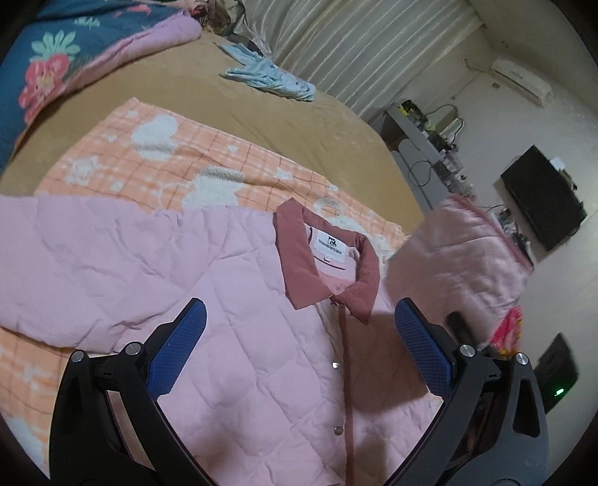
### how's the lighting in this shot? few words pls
Dim indoor light, dark corners

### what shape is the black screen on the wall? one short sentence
The black screen on the wall is rectangular.

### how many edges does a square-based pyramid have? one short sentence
A square-based pyramid has 8 edges.

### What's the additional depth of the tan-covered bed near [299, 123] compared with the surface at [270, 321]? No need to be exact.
18 inches

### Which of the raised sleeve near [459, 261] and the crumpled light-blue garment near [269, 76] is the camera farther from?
The crumpled light-blue garment

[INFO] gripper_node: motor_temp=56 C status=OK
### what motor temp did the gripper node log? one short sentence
The gripper node logged a motor temperature of 56 C.

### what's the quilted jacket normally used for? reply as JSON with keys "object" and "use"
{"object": "quilted jacket", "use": "worn on the upper body to keep warm"}

